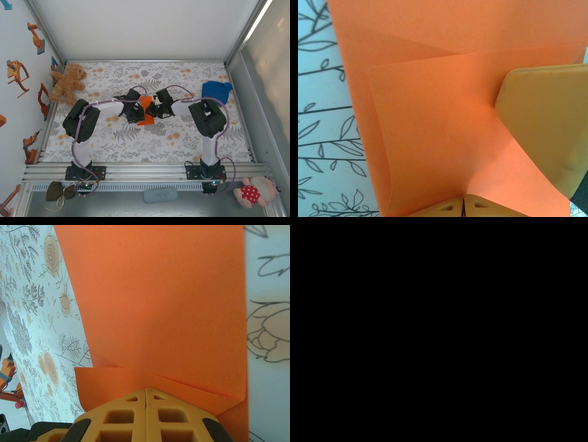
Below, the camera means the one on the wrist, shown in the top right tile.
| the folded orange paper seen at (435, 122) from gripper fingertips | 4.5 cm |
